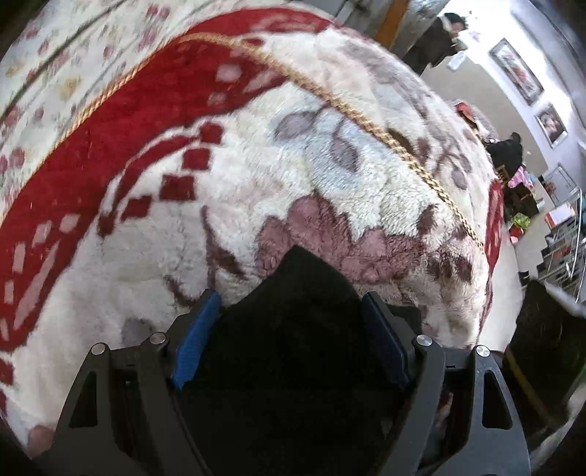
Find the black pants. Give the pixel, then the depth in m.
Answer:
(297, 330), 0.113 m

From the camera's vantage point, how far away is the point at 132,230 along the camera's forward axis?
12.1cm

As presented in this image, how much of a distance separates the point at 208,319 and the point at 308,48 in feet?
0.873

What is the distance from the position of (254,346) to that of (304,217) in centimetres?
9.6

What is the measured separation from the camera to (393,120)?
6.94 inches

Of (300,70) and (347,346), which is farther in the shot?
(300,70)

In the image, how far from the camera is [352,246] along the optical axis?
0.164m

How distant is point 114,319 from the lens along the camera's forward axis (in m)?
0.093

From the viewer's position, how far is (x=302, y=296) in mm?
121

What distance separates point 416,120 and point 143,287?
280mm

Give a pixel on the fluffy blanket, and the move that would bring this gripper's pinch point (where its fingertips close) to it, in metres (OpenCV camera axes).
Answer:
(256, 190), offset (-0.024, -0.070, 0.030)

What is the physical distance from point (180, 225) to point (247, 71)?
14.5 cm

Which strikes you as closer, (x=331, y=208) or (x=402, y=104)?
(x=331, y=208)

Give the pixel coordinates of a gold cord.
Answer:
[366,121]

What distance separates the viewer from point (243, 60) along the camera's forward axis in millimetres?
154

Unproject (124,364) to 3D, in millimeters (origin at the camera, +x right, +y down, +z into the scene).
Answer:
(-62, 46, 57)

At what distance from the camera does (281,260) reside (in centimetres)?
13.4

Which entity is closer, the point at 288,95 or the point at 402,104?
the point at 288,95

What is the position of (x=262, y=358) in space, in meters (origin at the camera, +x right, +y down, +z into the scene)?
(-0.014, 0.061, 0.104)

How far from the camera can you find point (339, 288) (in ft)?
0.407
